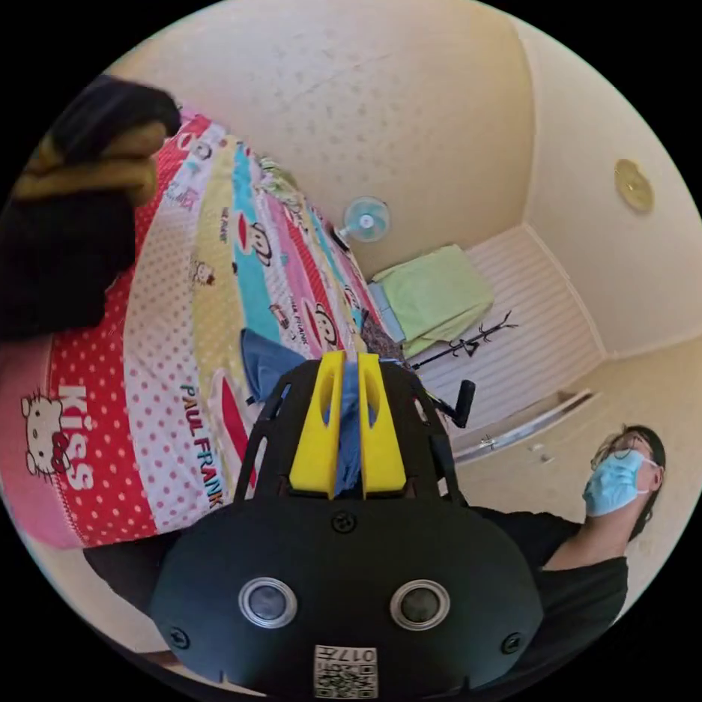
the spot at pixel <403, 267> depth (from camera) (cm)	239.2
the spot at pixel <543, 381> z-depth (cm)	191.2
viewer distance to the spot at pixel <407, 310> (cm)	234.0
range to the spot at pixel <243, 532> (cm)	3.9
